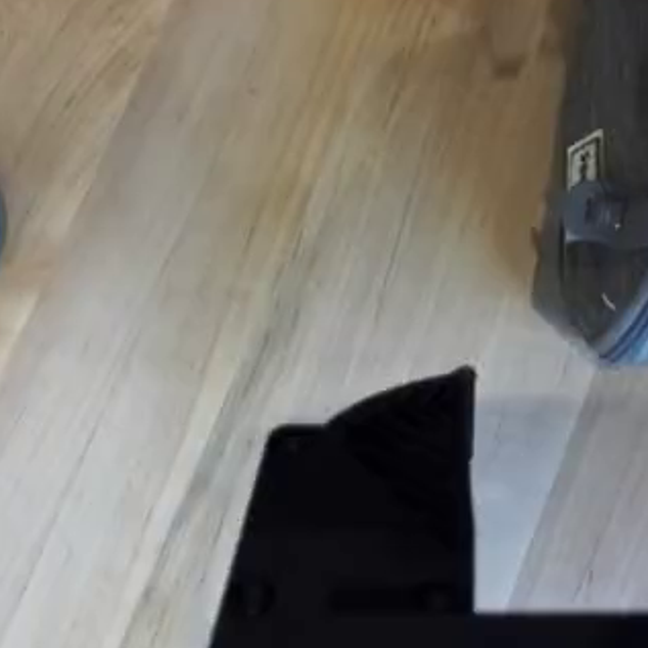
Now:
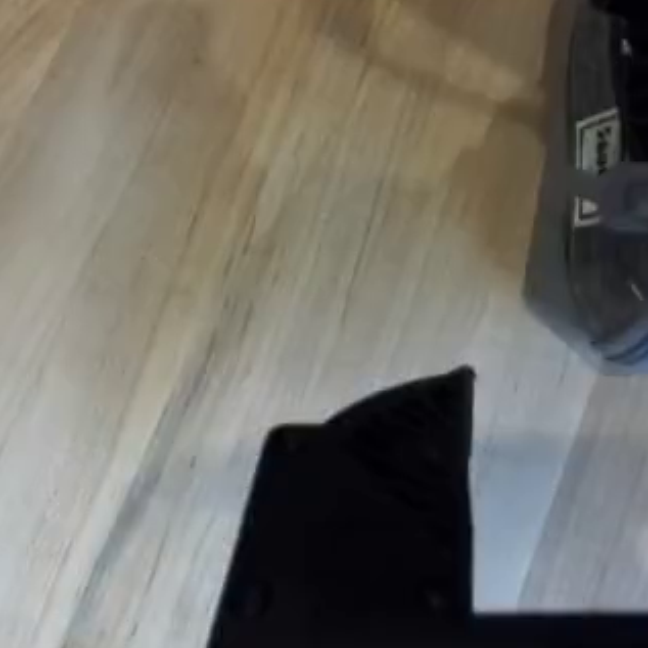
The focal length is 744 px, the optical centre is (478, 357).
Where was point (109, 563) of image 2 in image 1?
[183, 522]
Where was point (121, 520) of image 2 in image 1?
[192, 487]
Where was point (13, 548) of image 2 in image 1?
[106, 508]
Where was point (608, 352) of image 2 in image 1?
[598, 351]
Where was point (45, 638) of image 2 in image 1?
[133, 582]
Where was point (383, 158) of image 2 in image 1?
[411, 176]
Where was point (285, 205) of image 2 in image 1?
[327, 219]
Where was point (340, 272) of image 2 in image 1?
[374, 278]
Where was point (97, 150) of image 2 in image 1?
[169, 172]
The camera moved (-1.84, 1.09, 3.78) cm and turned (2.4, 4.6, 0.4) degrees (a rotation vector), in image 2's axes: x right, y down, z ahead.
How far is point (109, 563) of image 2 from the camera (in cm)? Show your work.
Same point in image 1: (183, 522)
Lens distortion: small
Corrected for the turn = (183, 522) rotated by (-2.4, -4.6, -0.4) degrees = (109, 564)
Parallax in y = 564 - 563 = 1 px, too small to triangulate
Depth by eye ≈ 25.0 cm
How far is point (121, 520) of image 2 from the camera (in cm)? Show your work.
Same point in image 1: (192, 487)
Lens distortion: small
Corrected for the turn = (192, 487) rotated by (-2.4, -4.6, -0.4) degrees = (119, 527)
Parallax in y = 527 - 520 = 7 px, too small to triangulate
Depth by eye ≈ 25.2 cm
